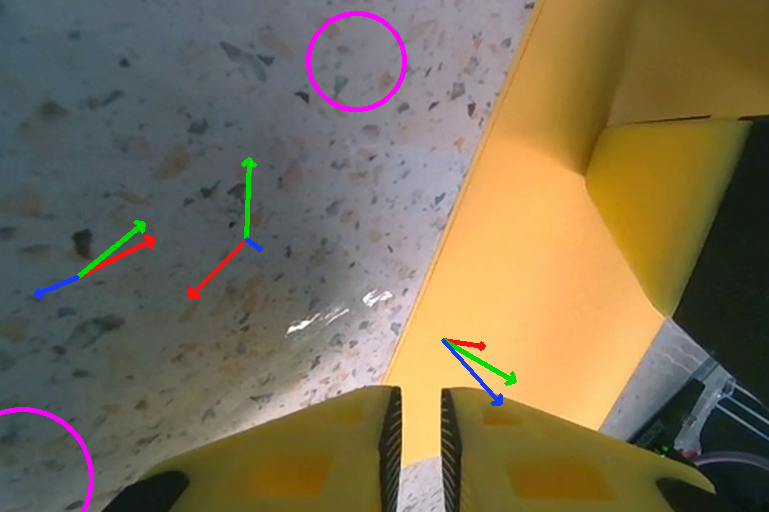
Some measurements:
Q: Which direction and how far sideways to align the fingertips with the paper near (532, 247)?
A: right by 0.026 meters
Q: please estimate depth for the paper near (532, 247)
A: 0.135 meters
